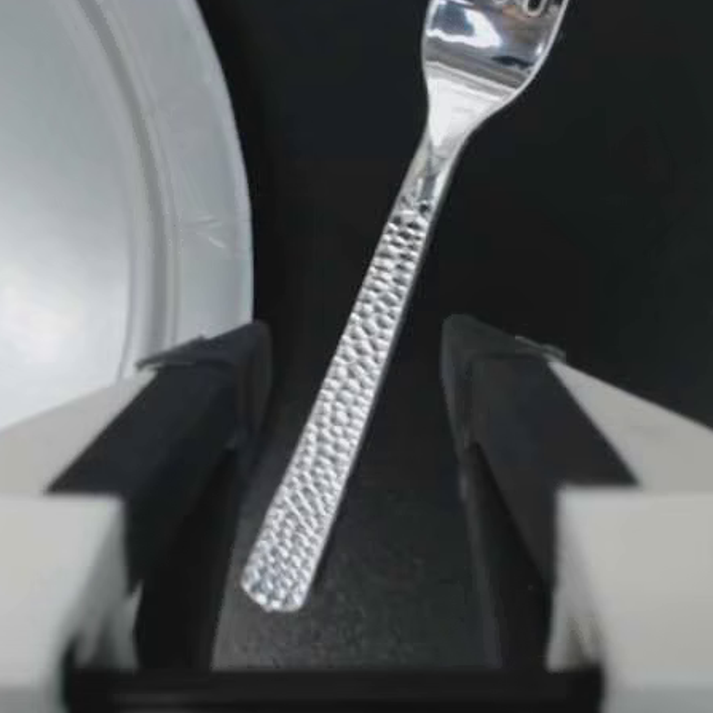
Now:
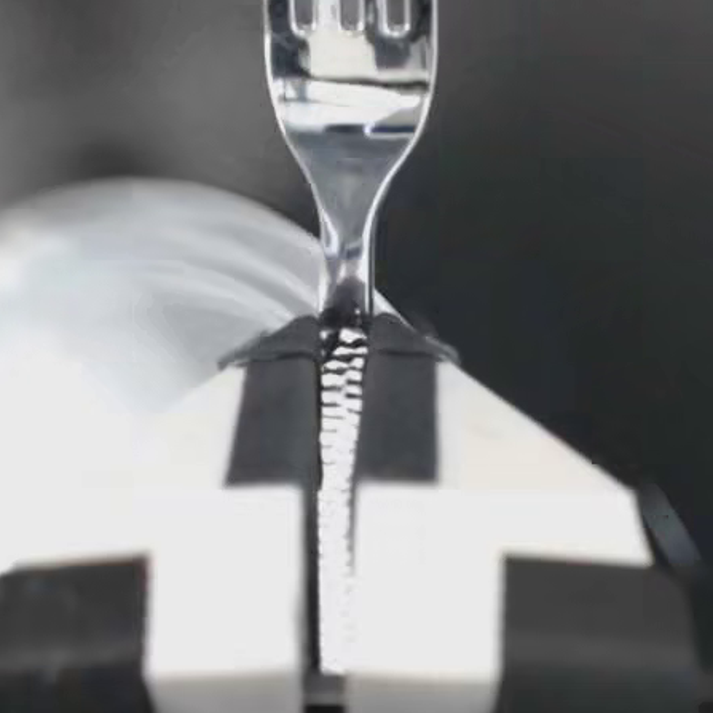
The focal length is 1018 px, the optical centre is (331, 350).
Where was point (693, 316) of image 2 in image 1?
out of view
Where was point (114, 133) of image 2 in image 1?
out of view
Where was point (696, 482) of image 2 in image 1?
[618, 44]
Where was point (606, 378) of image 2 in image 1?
out of view
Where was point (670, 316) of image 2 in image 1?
out of view
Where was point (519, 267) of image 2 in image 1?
out of view
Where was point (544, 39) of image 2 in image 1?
out of view
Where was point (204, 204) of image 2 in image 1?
out of view
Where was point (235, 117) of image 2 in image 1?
out of view
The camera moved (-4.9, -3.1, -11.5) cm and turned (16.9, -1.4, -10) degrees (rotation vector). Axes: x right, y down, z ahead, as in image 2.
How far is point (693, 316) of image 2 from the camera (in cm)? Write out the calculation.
In image 1: out of view, so can't triangulate
Estimated depth ≈ 32.6 cm
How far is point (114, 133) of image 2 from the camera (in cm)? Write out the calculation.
In image 1: out of view, so can't triangulate
Estimated depth ≈ 37.7 cm
